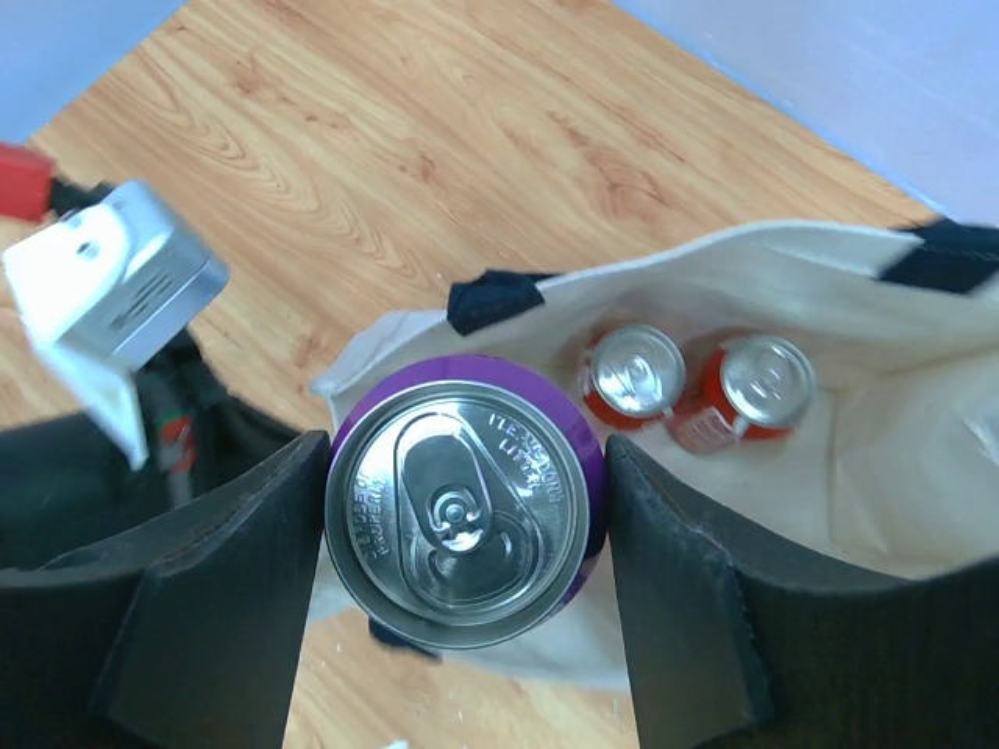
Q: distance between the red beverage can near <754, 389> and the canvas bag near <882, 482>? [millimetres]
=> 85
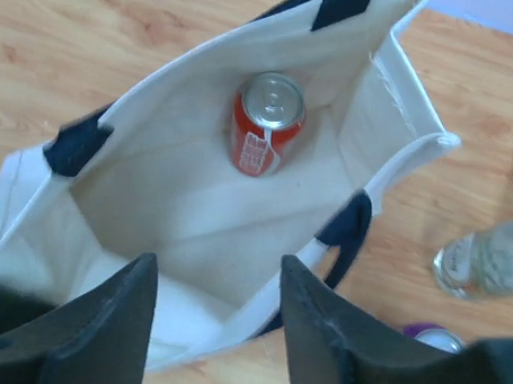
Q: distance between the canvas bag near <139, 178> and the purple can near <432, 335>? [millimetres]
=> 312
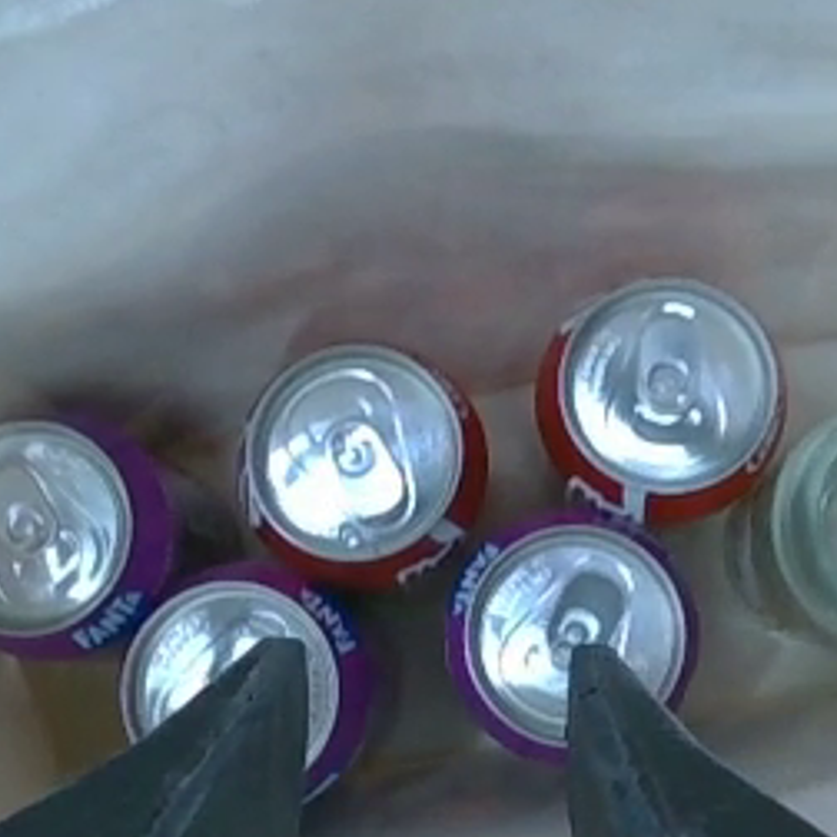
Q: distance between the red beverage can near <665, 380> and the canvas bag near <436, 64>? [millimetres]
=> 101
